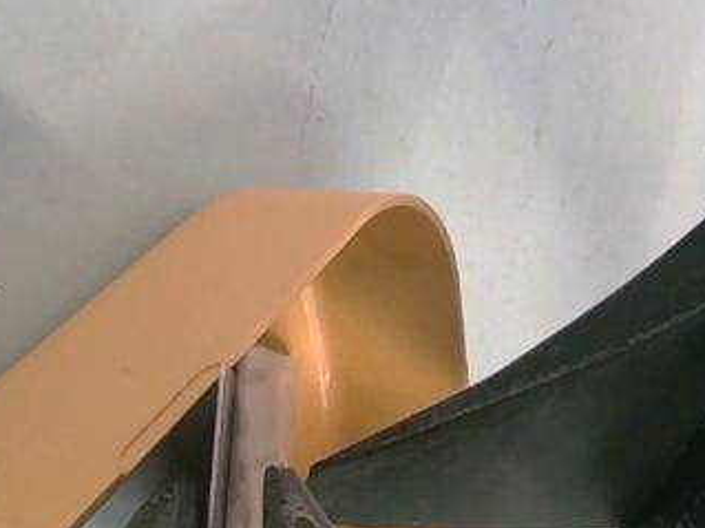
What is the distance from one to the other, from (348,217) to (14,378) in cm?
6.6

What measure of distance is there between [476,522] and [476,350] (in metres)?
0.168

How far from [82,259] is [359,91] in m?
0.108

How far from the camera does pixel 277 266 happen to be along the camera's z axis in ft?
0.534

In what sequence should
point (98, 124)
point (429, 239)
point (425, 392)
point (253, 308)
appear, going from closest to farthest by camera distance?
1. point (253, 308)
2. point (98, 124)
3. point (429, 239)
4. point (425, 392)

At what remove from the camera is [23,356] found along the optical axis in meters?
0.162

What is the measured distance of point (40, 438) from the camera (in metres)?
0.131

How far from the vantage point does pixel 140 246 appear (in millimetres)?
188

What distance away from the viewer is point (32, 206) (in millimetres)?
162

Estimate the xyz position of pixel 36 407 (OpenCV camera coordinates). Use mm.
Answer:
(-48, 22, 138)

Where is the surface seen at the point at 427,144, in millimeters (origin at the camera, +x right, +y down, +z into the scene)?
(22, -36, 301)

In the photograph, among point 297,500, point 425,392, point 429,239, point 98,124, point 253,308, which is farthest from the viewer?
point 425,392

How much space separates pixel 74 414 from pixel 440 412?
71 mm

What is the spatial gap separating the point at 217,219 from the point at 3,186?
0.043 metres

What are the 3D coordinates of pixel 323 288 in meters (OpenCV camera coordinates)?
(-0.008, 0.006, 0.233)

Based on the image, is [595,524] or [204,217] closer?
[204,217]

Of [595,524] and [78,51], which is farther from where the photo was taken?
[595,524]

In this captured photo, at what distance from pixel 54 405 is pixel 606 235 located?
0.404m

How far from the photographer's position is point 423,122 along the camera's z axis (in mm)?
295

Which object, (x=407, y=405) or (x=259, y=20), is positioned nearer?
(x=259, y=20)

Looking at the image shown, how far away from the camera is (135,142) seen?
0.601 ft

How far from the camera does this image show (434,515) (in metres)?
0.190

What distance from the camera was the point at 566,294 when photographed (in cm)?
45.4
